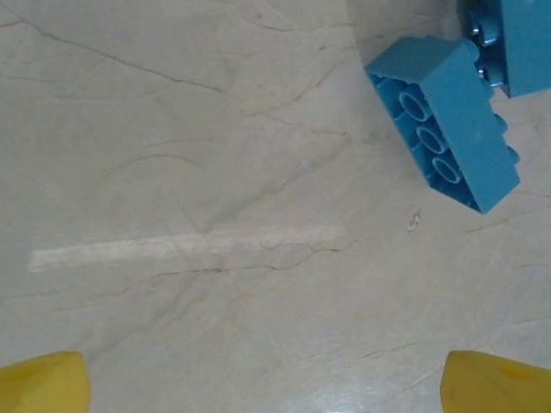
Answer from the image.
Input: Compute the depth of the blue brick at pixel 432,91 in camera coordinates.
A. 3.2 in
B. 5.4 in
Output: B.
Input: What is the longest measurement of the blue brick at pixel 432,91?
A. 2.7 in
B. 10.7 in
C. 5.4 in
D. 1.3 in
Output: A.
